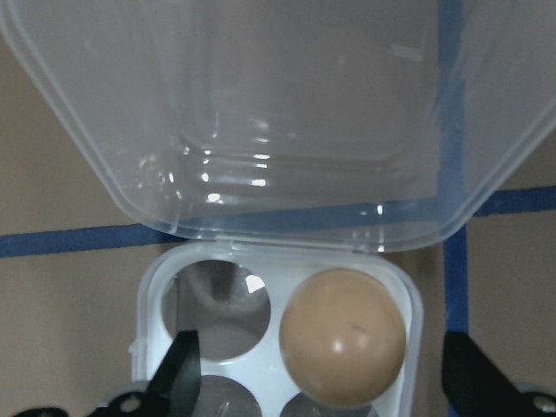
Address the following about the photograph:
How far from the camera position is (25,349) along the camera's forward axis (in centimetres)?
19.0

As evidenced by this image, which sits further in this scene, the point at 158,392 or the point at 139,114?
the point at 139,114

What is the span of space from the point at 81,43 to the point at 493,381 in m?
0.19

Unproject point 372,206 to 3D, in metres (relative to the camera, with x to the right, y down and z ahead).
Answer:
(0.040, -0.001, 0.175)

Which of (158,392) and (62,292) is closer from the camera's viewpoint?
(158,392)

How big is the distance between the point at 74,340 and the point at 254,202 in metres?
0.10

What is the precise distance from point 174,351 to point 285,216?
73 millimetres

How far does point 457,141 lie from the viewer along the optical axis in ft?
0.56

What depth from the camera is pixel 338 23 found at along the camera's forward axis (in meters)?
0.16

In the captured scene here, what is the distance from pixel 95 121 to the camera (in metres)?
0.17

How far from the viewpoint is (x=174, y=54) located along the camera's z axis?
16.7 cm

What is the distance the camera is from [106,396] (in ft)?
0.63

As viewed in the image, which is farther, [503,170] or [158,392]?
[503,170]

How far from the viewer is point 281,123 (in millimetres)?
170

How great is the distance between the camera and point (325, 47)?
165mm

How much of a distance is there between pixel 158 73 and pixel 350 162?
86 mm

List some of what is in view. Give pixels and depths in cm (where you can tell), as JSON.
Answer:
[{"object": "egg", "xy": [343, 336], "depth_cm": 12.7}, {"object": "tray", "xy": [161, 290]}]

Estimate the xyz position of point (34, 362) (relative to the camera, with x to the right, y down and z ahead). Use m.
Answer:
(-0.113, 0.071, 0.191)
